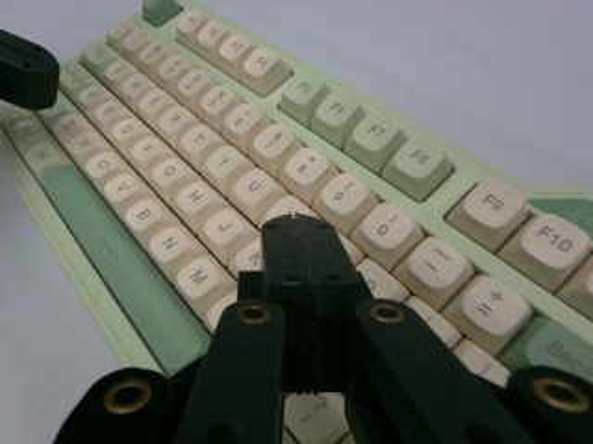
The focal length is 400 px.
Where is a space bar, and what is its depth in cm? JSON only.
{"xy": [176, 337], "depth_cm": 13.1}
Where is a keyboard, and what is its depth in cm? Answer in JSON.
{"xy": [201, 137], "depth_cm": 17.3}
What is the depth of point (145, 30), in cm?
23.3
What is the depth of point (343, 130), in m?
0.156
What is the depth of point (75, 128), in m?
0.195
